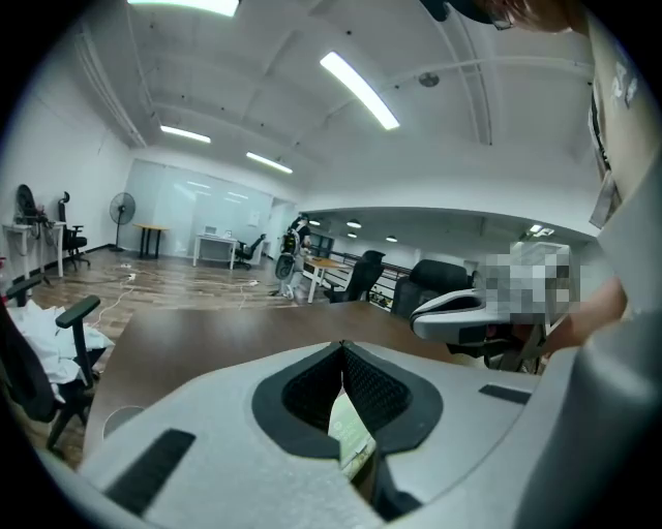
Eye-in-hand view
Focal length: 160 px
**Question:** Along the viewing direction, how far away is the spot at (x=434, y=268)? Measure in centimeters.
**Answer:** Roughly 89.0 cm.

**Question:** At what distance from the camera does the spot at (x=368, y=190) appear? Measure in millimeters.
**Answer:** Roughly 3221 mm.

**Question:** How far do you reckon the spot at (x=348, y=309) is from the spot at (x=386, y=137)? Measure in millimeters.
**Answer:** Roughly 3652 mm.

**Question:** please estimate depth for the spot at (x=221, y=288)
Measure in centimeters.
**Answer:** Roughly 235.5 cm.

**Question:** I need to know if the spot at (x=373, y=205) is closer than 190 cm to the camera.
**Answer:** Nope.

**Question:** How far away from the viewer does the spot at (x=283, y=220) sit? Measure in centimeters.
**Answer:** Roughly 542.3 cm.

